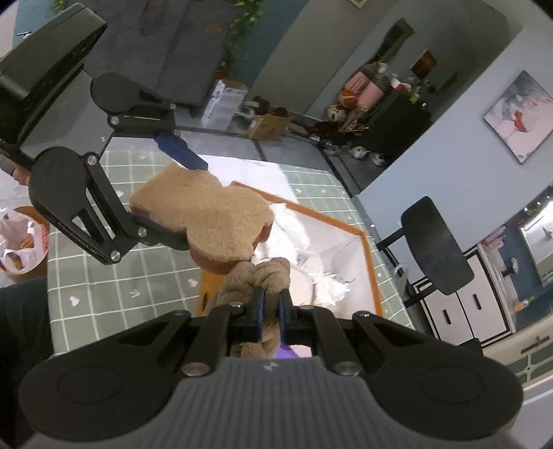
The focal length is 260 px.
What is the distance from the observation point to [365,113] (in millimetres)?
2533

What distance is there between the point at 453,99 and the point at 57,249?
13.278 feet

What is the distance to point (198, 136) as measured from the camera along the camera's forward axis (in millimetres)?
1680

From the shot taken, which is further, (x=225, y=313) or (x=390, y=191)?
(x=390, y=191)

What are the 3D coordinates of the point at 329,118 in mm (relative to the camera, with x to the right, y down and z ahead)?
(577, -1231, 2557)

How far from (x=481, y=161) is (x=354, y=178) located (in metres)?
1.380

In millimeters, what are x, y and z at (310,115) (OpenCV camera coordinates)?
(381, -1285, 2596)

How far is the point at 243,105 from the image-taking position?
192.1 centimetres

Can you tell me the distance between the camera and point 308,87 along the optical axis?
224.4 centimetres

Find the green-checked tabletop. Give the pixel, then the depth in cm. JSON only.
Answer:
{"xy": [121, 276], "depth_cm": 32.1}

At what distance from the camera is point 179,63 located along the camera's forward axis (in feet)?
4.325

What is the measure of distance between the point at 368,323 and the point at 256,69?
227.5 cm

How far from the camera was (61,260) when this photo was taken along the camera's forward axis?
0.276 meters

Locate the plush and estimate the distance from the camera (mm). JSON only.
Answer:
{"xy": [258, 276], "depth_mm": 136}

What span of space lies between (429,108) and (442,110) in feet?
0.643

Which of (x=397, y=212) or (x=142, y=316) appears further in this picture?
(x=397, y=212)

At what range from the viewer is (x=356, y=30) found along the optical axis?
1723 millimetres

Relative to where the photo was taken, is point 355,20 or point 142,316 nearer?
point 142,316

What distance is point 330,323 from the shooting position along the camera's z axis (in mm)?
84
